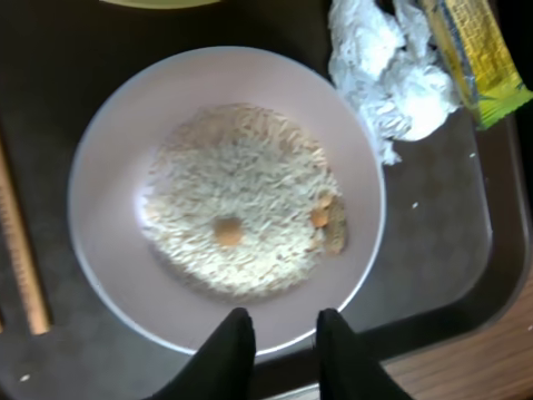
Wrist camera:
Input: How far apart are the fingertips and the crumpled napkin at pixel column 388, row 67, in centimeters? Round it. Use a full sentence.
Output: The distance from the fingertips to the crumpled napkin at pixel column 388, row 67 is 13 cm.
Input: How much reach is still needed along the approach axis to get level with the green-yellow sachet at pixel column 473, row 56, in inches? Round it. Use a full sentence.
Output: Ignoring sideways offset, the green-yellow sachet at pixel column 473, row 56 is ahead of the fingertips along the tool axis by 3 in.
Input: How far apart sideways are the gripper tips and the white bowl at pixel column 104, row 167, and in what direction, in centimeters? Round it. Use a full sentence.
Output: The lateral shift required before the jaws line up with the white bowl at pixel column 104, row 167 is 7 cm left.
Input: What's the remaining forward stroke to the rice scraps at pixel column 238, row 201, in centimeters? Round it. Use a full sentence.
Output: The forward distance from the fingertips along the approach axis to the rice scraps at pixel column 238, row 201 is 8 cm.
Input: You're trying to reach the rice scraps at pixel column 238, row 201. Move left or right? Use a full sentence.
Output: Horizontally, the rice scraps at pixel column 238, row 201 is offset from the gripper to the left.
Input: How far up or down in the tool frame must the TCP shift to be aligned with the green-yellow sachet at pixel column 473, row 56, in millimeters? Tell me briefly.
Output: Shift 61 mm up.
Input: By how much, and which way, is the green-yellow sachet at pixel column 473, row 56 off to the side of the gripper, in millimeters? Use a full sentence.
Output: The sideways correction needed to align the end effector with the green-yellow sachet at pixel column 473, row 56 is 81 mm right.
